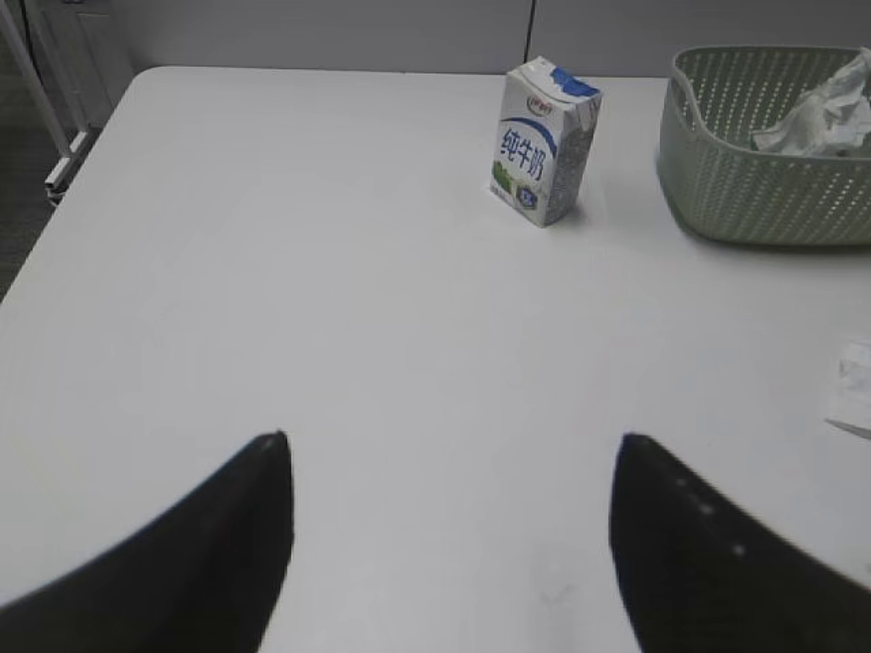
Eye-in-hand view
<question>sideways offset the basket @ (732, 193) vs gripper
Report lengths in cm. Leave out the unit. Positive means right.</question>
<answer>20.2</answer>
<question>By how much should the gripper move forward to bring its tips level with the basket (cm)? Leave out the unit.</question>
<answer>37.2</answer>
